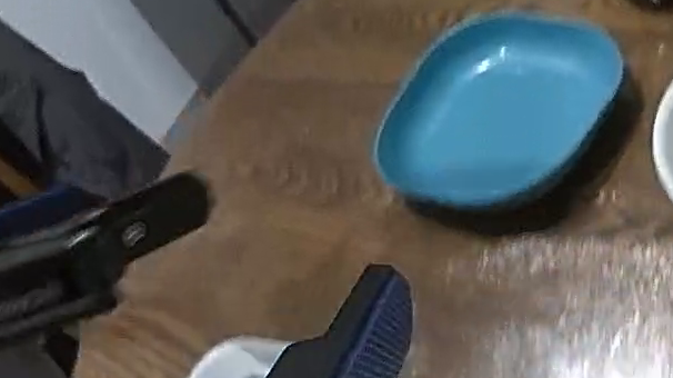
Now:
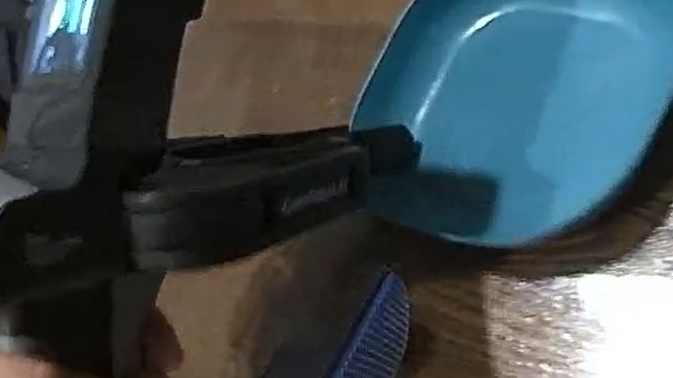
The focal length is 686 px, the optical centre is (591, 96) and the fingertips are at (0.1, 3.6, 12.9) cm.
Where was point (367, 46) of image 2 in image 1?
[381, 98]
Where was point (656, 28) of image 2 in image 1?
[592, 80]
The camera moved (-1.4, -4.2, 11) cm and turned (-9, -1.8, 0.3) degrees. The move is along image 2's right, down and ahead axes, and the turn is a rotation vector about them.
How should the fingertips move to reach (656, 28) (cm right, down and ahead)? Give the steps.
Match in image 1: (592, 80)
Lens distortion: small
Without the rotation = (592, 80) rotated by (9, 1.8, -0.3) degrees = (613, -29)
Shift in y = -29 - 28 = -57 px
Pixels from centre = -29 - 96 = -125 px
Depth = (focal length * move down - pixels from centre * move ahead) / shift = (686 * (-4.2) - (-125) * 11) / (-57) = (-2881.2 - (-1375)) / (-57) = -1506.2 / (-57) = 26.4 cm
Right of the camera = (x - centre x) * depth / focal length = (656 - 591) * 26.4 / 686 = 2.5 cm
Down from the camera = (y - centre y) * depth / focal length = (28 - 96) * 26.4 / 686 = -2.6 cm
From the fingertips = (right, down, depth) - fingertips = (2.5, -2.6, 26.4) - (0.1, 3.6, 12.9) = (2.4, -6.2, 13.5) cm
Between the fingers? no
